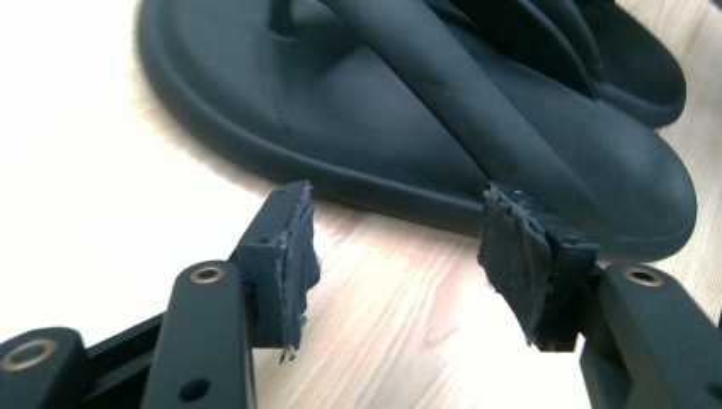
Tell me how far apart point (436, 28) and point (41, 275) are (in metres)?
0.15

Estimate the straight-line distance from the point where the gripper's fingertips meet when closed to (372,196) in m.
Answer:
0.04

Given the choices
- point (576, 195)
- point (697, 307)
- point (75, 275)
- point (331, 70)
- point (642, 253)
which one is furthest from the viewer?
point (642, 253)

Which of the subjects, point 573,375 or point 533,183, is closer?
point 533,183

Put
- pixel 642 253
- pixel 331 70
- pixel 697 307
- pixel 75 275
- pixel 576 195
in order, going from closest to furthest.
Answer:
pixel 697 307 → pixel 75 275 → pixel 576 195 → pixel 331 70 → pixel 642 253

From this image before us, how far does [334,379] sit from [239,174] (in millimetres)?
88

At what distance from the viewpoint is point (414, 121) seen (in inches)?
6.47

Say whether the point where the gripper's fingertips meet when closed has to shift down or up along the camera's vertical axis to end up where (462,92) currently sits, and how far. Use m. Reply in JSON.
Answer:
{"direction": "up", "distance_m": 0.037}

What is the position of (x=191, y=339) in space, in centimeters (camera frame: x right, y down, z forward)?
(-2.6, 2.1, 5.6)

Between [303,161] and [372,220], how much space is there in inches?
1.59

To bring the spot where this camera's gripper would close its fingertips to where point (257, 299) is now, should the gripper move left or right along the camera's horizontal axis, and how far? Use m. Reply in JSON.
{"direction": "left", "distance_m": 0.031}

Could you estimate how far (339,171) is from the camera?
0.489 ft

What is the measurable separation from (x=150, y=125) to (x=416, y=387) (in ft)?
0.49

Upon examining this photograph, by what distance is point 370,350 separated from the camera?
14.2 centimetres

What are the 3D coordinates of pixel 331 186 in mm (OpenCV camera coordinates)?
(-12, -7, 153)

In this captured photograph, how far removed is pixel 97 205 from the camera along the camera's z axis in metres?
0.13

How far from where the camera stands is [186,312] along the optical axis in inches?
2.42

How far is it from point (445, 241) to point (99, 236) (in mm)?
137

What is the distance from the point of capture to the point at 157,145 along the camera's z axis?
0.15m

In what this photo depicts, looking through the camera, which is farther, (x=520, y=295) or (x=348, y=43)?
(x=348, y=43)

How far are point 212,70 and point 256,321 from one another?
4.45 inches

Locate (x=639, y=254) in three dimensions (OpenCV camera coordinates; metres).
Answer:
(0.142, 0.025, 0.187)

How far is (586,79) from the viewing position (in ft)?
0.69

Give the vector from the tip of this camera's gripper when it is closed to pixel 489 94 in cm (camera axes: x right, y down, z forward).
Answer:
(3.2, -3.8, 0.8)

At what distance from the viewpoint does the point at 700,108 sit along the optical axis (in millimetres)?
275

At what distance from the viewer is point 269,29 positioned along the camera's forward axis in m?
0.17

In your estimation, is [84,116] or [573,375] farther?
[573,375]
